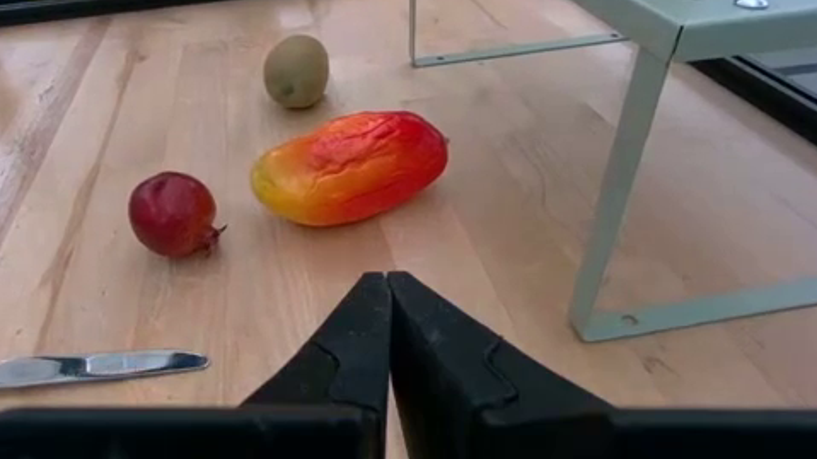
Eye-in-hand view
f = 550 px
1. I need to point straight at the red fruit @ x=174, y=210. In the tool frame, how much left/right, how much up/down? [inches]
3.8in to the left and 2.3in down
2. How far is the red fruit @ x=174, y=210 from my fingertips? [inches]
8.6in
